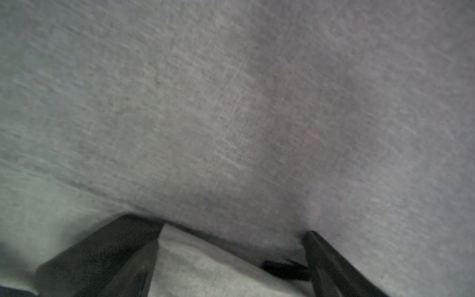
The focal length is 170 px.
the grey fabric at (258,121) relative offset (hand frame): 1.1 centimetres right, 6.3 centimetres up and 1.1 centimetres forward
